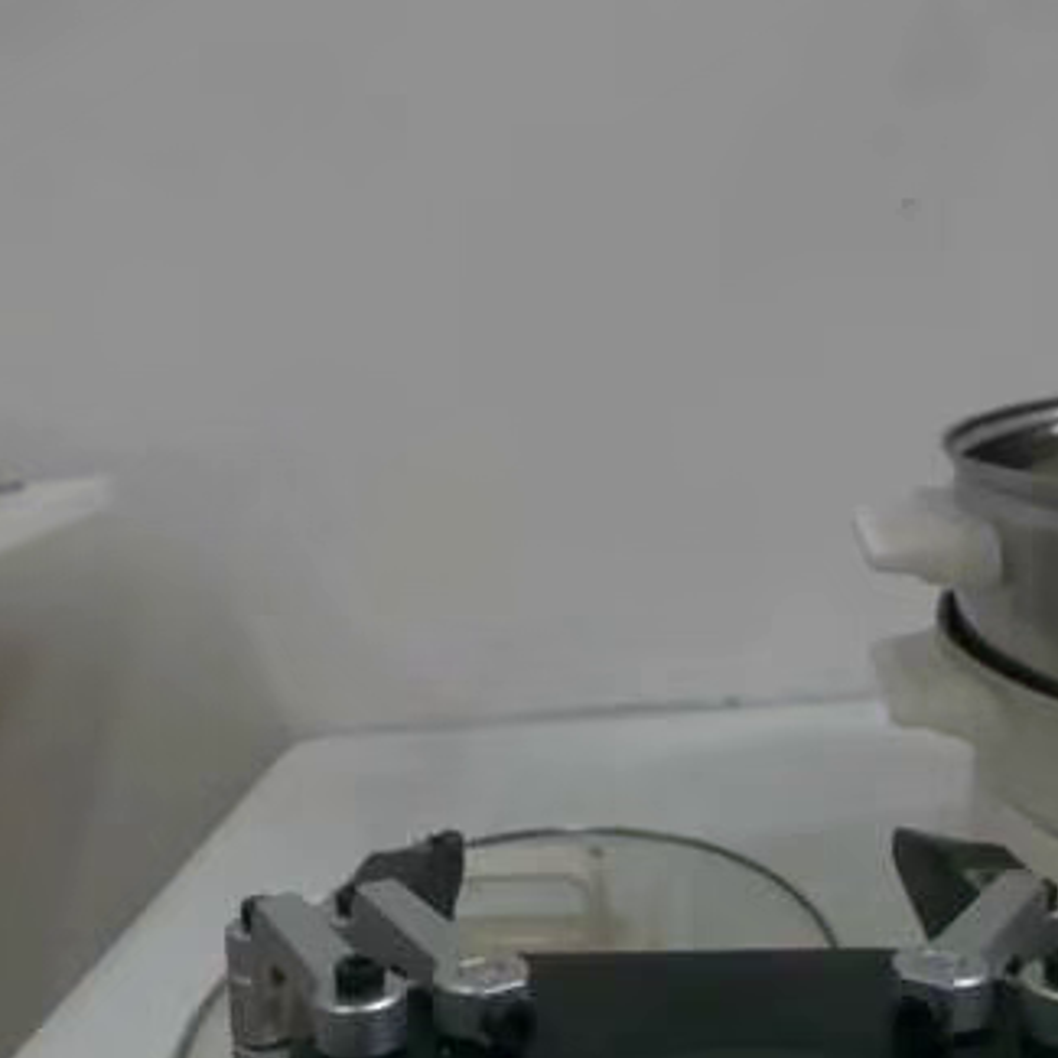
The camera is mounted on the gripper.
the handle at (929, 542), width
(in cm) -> 5.1 centimeters
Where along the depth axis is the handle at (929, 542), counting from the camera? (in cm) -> 38.0 centimeters
